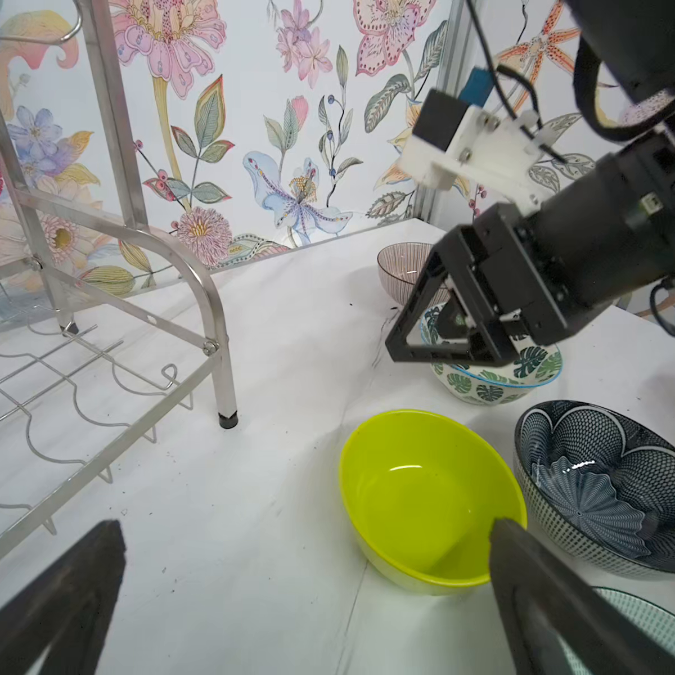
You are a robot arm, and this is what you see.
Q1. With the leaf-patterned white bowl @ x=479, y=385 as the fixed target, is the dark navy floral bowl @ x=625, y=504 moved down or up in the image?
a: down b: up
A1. b

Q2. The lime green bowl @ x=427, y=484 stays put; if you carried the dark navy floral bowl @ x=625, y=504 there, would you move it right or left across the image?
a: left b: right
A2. a

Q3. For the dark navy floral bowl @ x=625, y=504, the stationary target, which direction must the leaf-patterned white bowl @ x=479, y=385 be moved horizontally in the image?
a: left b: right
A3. b

